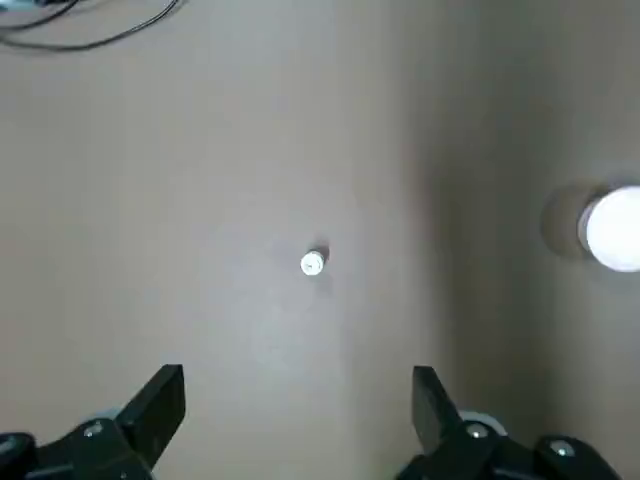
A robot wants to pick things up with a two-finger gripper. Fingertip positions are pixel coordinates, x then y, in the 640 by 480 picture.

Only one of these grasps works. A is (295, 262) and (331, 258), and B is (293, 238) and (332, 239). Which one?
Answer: A

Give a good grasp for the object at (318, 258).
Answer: [[300, 251], [327, 270]]

